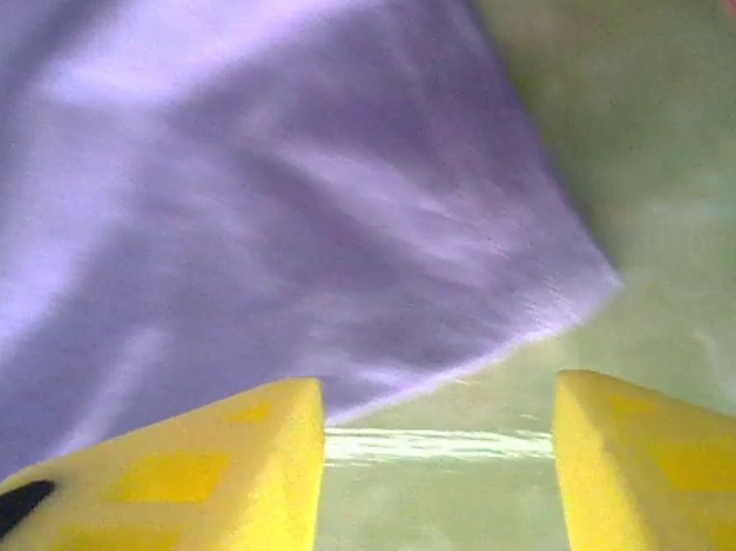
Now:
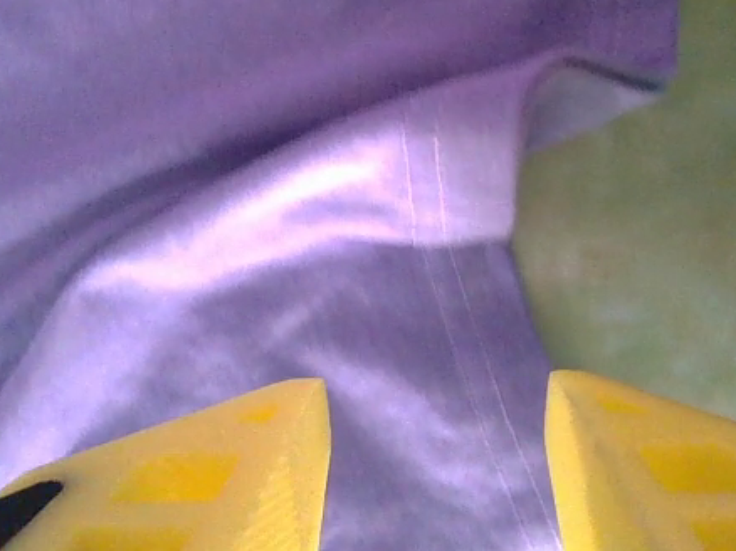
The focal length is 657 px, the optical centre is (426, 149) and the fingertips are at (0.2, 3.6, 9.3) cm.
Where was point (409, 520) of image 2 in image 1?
[414, 303]
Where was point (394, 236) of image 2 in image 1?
out of view
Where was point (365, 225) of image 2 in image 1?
out of view
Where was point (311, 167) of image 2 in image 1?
out of view
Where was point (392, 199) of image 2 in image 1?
out of view
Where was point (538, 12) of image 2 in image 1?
out of view
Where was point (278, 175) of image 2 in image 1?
out of view
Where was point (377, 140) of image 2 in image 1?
out of view
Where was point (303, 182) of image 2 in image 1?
out of view
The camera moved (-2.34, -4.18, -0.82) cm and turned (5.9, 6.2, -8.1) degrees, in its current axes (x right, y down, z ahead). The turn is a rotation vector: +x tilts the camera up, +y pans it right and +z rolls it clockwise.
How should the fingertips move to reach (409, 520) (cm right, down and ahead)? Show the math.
Match in image 1: (414, 303)
Lens distortion: small
Corrected for the turn = (414, 303) rotated by (-5.9, -6.2, 8.1) degrees = (314, 370)
Disparity in y = 370 - 520 = -150 px
Pixels from centre = 370 - 149 = 221 px
Depth = (focal length × move down - pixels from centre × move ahead) / disparity = (657 × (-4.18) - 221 × (-0.82)) / (-150) = (-2746.26 - (-181.22)) / (-150) = -2565.04 / (-150) = 17.1 cm
Right of the camera ≈ -0.5 cm
Down from the camera ≈ 9.8 cm
From the fingertips = (right, down, depth) - fingertips = (-0.5, 9.8, 17.1) - (0.2, 3.6, 9.3) = (-0.7, 6.2, 7.8) cm
Would closing now pinch that exact spot? no
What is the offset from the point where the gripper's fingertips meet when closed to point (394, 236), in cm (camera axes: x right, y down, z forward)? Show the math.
Match in image 1: out of view, so can't triangulate
Depth ≈ 14.7 cm
Right of the camera = (x - centre x) × depth / focal length = (394 - 426) × 14.7 / 657 = -0.7 cm
Down from the camera = (y - centre y) × depth / focal length = (236 - 149) × 14.7 / 657 = 1.9 cm
From the fingertips = (right, down, depth) - fingertips = (-0.7, 1.9, 14.7) - (0.2, 3.6, 9.3) = (-0.9, -1.7, 5.4) cm
Would closing now pinch that exact spot? no
